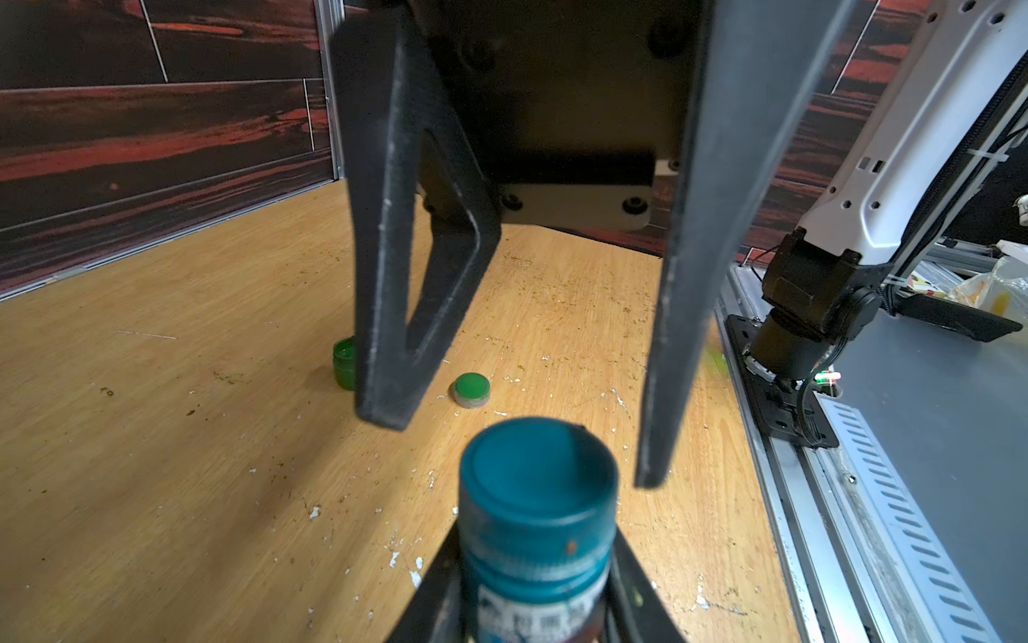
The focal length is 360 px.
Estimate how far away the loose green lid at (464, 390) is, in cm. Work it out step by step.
True size: about 3.7 cm
Endpoints: (448, 390), (490, 390)
Size in the image = 490 - 448 = 42 px
Distance = focal length * true size / size in the image = 360 * 3.7 / 42 = 31.7 cm
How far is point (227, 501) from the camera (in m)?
0.23
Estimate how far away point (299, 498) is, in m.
0.24
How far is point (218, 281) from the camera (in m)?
0.41
